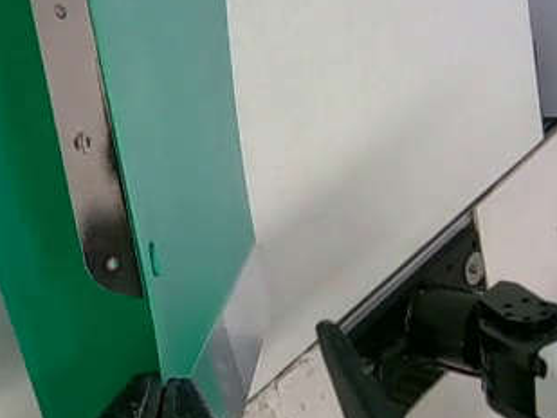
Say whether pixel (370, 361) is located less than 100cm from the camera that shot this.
yes
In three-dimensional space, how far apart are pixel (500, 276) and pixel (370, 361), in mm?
~201mm
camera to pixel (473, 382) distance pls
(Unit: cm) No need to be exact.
~69cm
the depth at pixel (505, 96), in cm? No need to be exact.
~67cm
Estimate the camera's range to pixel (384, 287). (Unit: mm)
~569mm
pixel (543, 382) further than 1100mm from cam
no
